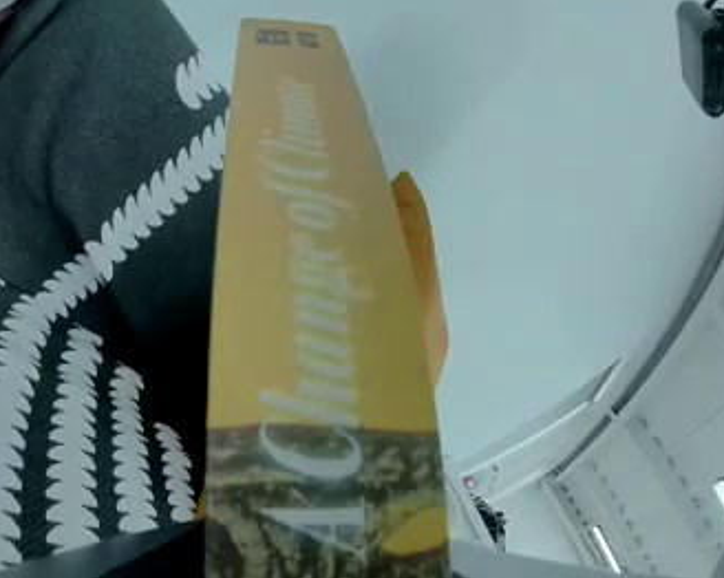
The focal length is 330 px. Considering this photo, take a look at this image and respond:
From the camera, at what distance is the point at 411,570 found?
5.6 cm

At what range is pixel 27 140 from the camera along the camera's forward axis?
194 millimetres

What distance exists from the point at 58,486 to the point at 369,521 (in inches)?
9.73

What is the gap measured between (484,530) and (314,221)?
5.678 ft

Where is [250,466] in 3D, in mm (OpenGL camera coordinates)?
(-21, -35, -57)

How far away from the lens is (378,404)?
7.2 cm

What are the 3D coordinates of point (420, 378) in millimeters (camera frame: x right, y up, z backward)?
(14, -21, -79)

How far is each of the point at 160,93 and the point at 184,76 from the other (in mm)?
32

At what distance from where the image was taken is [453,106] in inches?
20.05

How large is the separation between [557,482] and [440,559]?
6.22 meters

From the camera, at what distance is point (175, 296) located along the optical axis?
0.35 m

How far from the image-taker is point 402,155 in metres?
0.52

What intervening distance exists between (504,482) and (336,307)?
14.685 feet

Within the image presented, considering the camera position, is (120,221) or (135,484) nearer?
(135,484)

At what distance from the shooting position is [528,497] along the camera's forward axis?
4.35m

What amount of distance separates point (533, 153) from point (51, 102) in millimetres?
725

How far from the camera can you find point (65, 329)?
26.5cm

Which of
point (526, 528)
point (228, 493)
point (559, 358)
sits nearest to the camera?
point (228, 493)

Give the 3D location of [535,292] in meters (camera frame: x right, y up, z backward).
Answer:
(0.478, 0.003, -0.922)

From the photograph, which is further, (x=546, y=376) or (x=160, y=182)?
(x=546, y=376)

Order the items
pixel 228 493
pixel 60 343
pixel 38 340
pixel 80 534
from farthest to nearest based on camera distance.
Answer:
1. pixel 60 343
2. pixel 38 340
3. pixel 80 534
4. pixel 228 493

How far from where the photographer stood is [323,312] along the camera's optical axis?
0.08m
